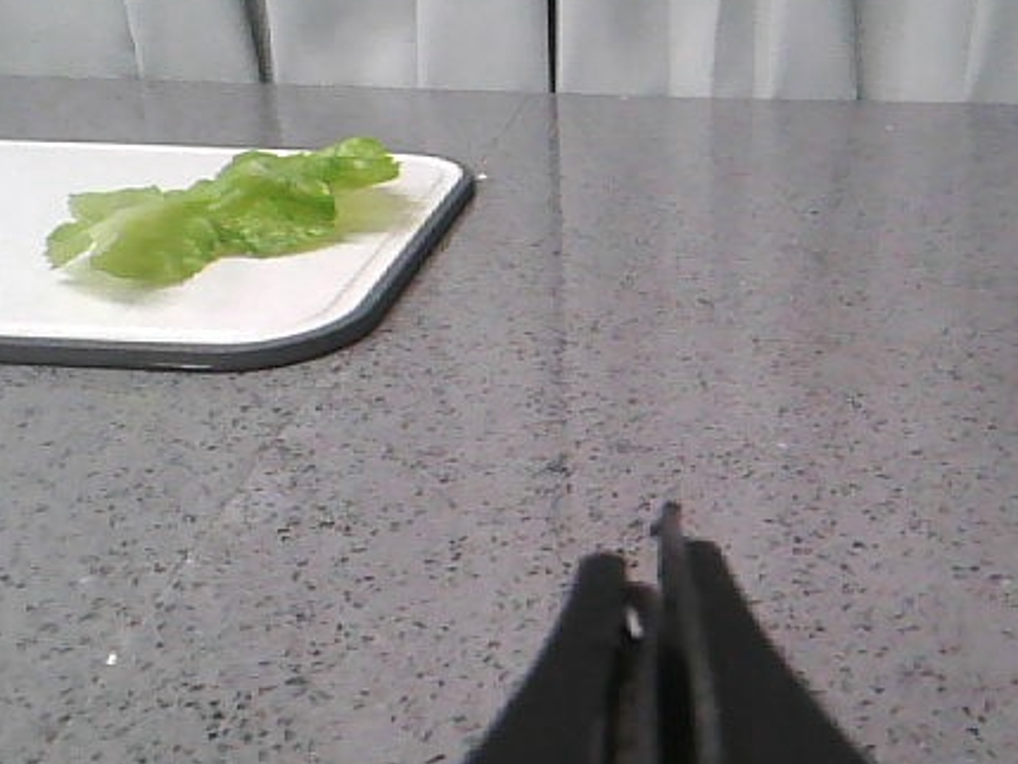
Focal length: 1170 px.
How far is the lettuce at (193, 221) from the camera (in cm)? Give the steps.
True size ≈ 13.8 cm
Endpoints: (49, 258), (396, 170)
Apparent size = √((396 − 49)² + (258 − 170)²) = 358 px
Distance from the camera = focal length × true size ÷ apparent size = 1170 × 13.8 ÷ 358 = 45.1 cm
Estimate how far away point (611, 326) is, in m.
0.421
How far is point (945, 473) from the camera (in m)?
0.329
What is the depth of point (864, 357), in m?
0.398
